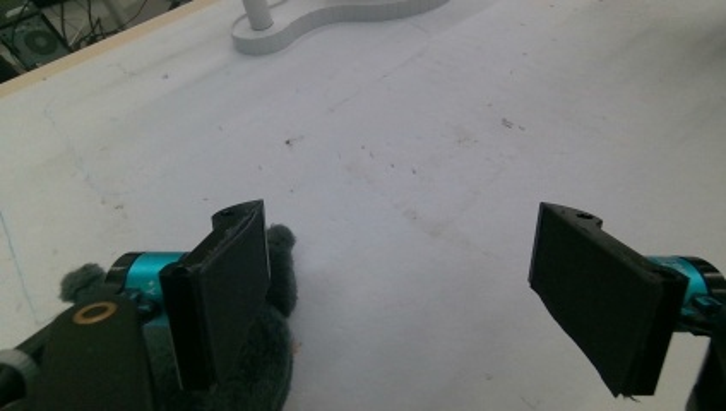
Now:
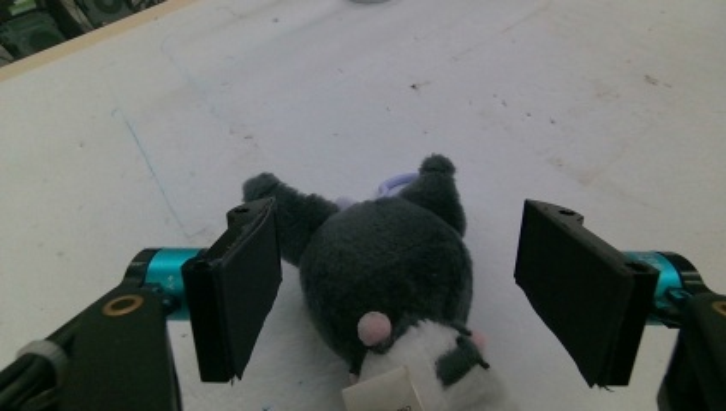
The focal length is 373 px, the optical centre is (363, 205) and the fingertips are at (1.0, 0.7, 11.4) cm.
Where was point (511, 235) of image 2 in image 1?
[358, 297]
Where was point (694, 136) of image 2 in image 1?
[538, 179]
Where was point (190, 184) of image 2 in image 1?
[51, 263]
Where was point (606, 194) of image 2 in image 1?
[454, 245]
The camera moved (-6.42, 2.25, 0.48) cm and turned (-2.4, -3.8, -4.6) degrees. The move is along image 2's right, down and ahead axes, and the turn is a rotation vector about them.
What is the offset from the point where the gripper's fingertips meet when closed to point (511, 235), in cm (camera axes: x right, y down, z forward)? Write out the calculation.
In image 1: (358, 297)
Lens distortion: small
Corrected for the turn = (358, 297) rotated by (2.4, 3.8, 4.6) degrees = (376, 281)
Disparity in x = 376 - 511 = -135 px
Pixels from centre = 376 - 363 = 13 px
Depth = (focal length · move right - pixels from centre · move ahead) / disparity = (373 · (-6.42) - 13 · 0.48) / (-135) = (-2394.66 - 6.24) / (-135) = -2400.9 / (-135) = 17.8 cm
Right of the camera = (x - centre x) · depth / focal length = (511 - 363) · 17.8 / 373 = 7.1 cm
Down from the camera = (y - centre y) · depth / focal length = (235 - 205) · 17.8 / 373 = 1.4 cm
Offset = (right, down, depth) - fingertips = (7.1, 1.4, 17.8) - (1.0, 0.7, 11.4) = (6.1, 0.7, 6.4) cm
Would closing now pinch that exact spot? no
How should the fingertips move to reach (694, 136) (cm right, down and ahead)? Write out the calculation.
In image 1: (538, 179)
Lens distortion: small
Corrected for the turn = (538, 179) rotated by (2.4, 3.8, 4.6) degrees = (572, 178)
Disparity in x = 572 - 694 = -122 px
Pixels from centre = 572 - 363 = 209 px
Depth = (focal length · move right - pixels from centre · move ahead) / disparity = (373 · (-6.42) - 209 · 0.48) / (-122) = (-2394.66 - 100.32) / (-122) = -2494.98 / (-122) = 20.5 cm
Right of the camera ≈ 18.4 cm
Down from the camera ≈ -3.9 cm
Offset = (right, down, depth) - fingertips = (18.4, -3.9, 20.5) - (1.0, 0.7, 11.4) = (17.4, -4.6, 9.1) cm
Would closing now pinch that exact spot? no
